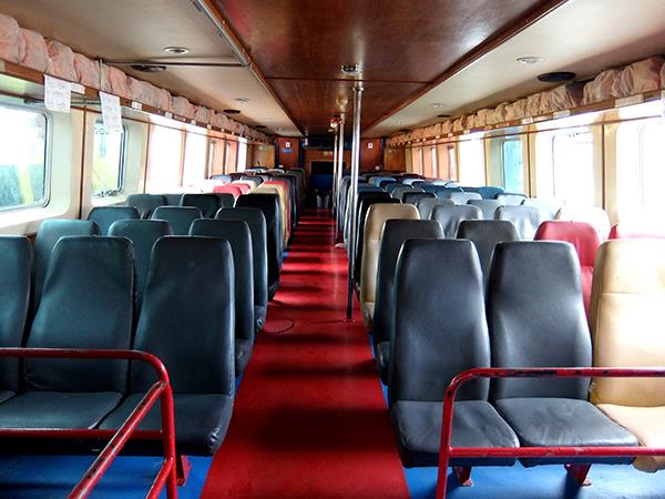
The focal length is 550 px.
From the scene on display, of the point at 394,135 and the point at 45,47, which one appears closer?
the point at 45,47

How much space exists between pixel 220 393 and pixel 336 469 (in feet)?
2.26

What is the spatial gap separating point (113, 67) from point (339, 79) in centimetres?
236

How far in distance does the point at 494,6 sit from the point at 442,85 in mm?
3040

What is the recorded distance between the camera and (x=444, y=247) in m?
2.53

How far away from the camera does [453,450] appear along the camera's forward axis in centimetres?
182

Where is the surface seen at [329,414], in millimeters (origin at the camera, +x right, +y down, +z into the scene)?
(-16, 972, 3223)

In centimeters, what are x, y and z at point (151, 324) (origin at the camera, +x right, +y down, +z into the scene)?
(-83, 34, 250)

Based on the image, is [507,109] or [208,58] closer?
[208,58]

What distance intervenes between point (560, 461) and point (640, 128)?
4.15 metres

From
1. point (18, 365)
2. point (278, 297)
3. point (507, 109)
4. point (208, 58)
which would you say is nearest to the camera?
point (18, 365)

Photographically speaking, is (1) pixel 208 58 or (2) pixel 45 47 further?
(1) pixel 208 58

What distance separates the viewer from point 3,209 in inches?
172

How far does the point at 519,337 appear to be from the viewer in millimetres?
2520

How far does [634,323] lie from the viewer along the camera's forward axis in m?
2.47

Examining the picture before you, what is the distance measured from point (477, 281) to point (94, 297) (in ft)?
5.83

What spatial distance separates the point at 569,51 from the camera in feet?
13.5

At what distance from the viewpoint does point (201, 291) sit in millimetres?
2508

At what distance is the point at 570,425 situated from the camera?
2.17 metres

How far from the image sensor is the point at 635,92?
420 cm

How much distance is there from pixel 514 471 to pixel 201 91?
595cm

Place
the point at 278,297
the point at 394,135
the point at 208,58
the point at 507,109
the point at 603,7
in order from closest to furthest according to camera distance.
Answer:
the point at 603,7 < the point at 208,58 < the point at 278,297 < the point at 507,109 < the point at 394,135

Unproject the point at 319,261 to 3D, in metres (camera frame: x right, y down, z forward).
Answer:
(-0.19, 0.18, 8.24)
